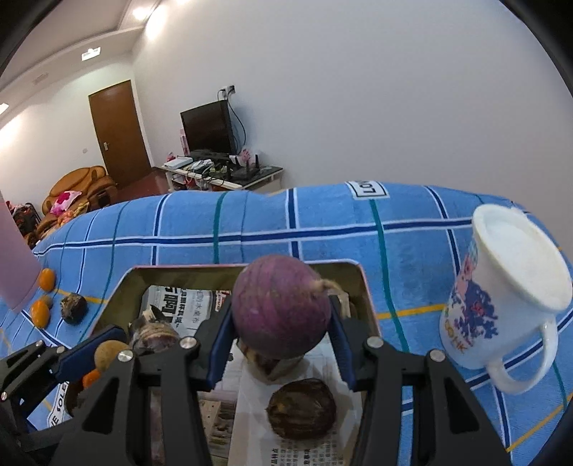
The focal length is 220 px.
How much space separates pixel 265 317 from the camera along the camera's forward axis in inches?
3.29

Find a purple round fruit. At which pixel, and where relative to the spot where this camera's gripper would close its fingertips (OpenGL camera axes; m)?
(281, 312), offset (0.000, 0.010, 0.046)

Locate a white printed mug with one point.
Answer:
(501, 298)

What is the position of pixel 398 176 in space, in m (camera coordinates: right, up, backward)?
(0.589, 0.343, -0.938)

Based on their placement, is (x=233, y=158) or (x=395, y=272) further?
(x=233, y=158)

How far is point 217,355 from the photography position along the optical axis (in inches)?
2.90

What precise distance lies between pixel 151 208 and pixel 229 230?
0.374 feet

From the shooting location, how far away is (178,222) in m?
0.218

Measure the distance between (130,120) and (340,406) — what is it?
480.9 centimetres

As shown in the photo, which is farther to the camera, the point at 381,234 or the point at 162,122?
the point at 162,122

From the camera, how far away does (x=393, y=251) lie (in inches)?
6.90

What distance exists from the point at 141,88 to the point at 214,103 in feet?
9.304

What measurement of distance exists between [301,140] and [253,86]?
0.548m

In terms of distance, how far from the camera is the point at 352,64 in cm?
74.7

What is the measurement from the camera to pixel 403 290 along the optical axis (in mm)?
168

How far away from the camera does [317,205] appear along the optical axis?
19.8cm

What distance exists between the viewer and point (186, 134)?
1.872 metres

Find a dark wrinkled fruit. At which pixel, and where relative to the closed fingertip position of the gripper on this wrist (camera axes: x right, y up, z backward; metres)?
(303, 409), offset (0.011, -0.050, 0.038)

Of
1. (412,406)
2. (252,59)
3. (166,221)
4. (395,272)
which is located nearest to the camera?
(412,406)

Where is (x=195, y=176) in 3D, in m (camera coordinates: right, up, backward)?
(-0.669, 0.543, -1.596)
